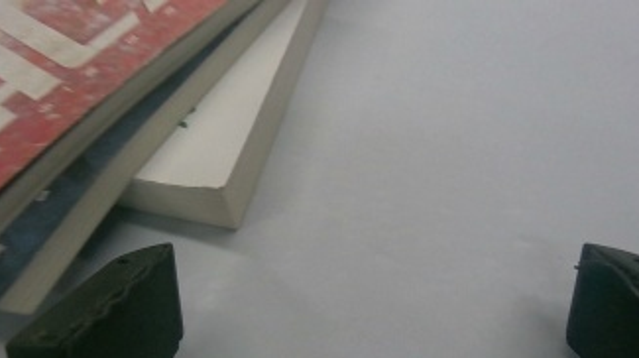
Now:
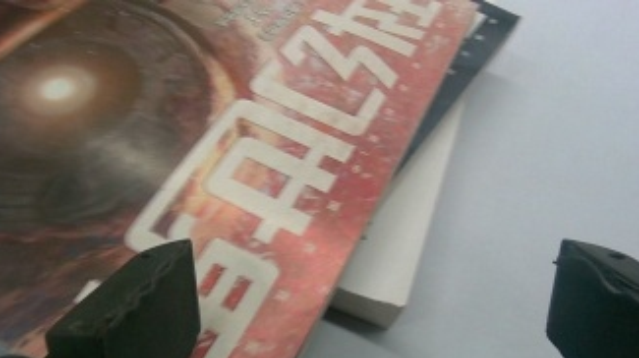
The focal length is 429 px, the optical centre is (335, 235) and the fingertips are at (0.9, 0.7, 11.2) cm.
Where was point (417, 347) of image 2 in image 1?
[271, 243]
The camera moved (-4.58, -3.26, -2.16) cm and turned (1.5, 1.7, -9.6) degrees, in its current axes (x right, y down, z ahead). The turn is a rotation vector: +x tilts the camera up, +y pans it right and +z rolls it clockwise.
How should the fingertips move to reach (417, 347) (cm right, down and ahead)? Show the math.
Same point in image 1: (271, 243)
Lens distortion: small
With the camera's turn undone = (271, 243) rotated by (-1.5, -1.7, 9.6) degrees = (257, 242)
Parallax in x = 257 - 417 = -160 px
Pixels from centre = 257 - 335 = -78 px
Depth = (focal length * move right - pixels from centre * move ahead) / parallax = (429 * (-4.58) - (-78) * (-2.16)) / (-160) = (-1964.82 - 168.48) / (-160) = -2133.3 / (-160) = 13.3 cm
Right of the camera = (x - centre x) * depth / focal length = (417 - 335) * 13.3 / 429 = 2.5 cm
Down from the camera = (y - centre y) * depth / focal length = (347 - 235) * 13.3 / 429 = 3.5 cm
From the fingertips = (right, down, depth) - fingertips = (2.5, 3.5, 13.3) - (0.9, 0.7, 11.2) = (1.6, 2.8, 2.1) cm
Is that point where the fingertips would close? no
